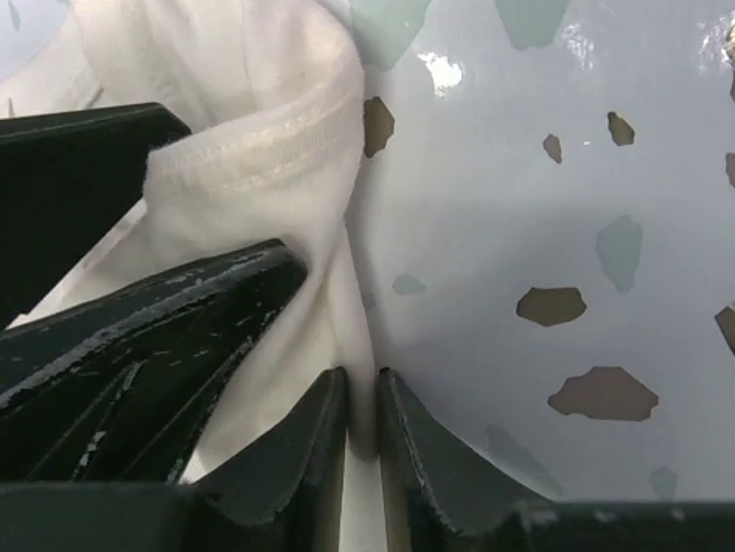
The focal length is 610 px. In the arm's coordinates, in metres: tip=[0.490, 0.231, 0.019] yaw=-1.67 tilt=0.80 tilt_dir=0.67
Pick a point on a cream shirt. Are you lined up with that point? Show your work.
Cream shirt: pixel (277, 160)
Going straight down, the gripper lands at: (360, 383)
Offset right in the image ≈ -0.005 m
Offset up in the image ≈ 0.054 m
Image right, in the arm's axes = (cos(yaw), sin(yaw)) = (cos(-1.67), sin(-1.67)) = (-0.099, -0.995)
Image up, in the arm's axes = (-sin(yaw), cos(yaw)) = (0.995, -0.099)
Move = offset right × image right + offset up × image up = -0.005 × (-0.099, -0.995) + 0.054 × (0.995, -0.099) = (0.054, 0.000) m
Target = tip + move = (0.490, 0.231) + (0.054, 0.000) = (0.544, 0.231) m
Distance to move = √(0.054² + 0.000²) = 0.054 m
Lined up (within 0.02 m)? 0.054 ≥ 0.02, so no
